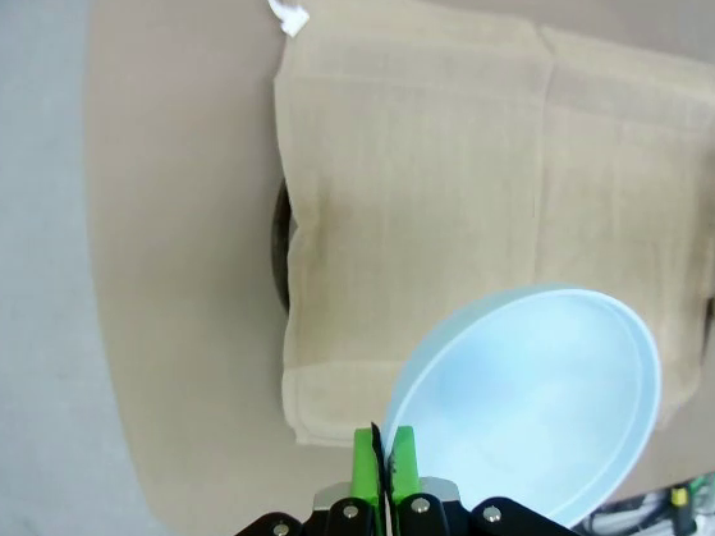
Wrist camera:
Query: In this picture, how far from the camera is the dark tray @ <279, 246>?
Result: 30.9 centimeters
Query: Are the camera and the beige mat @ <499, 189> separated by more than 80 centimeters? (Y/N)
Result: N
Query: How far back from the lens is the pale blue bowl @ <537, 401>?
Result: 15.8 centimeters
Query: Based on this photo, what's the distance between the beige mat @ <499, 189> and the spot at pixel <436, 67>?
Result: 10.3 centimeters
